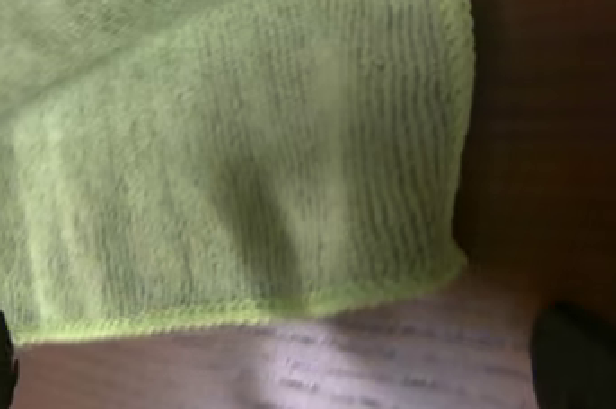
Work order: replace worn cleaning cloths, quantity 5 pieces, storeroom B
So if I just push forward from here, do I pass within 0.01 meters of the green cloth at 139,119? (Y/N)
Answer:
N
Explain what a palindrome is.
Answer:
A palindrome is a word or phrase that reads the same forwards and backwards, such as "level".
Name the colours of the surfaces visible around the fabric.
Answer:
Dark brown and pale pinkish-grey
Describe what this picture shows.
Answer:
A thin, yellow-green cloth with a stitched edge lies over a pale surface with blurry dark marks, next to a dark brown area, with black shapes at the lower left and right edges.
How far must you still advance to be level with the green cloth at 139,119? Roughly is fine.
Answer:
0.04 meters
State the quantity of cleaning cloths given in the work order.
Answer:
5 pieces
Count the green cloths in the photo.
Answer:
One
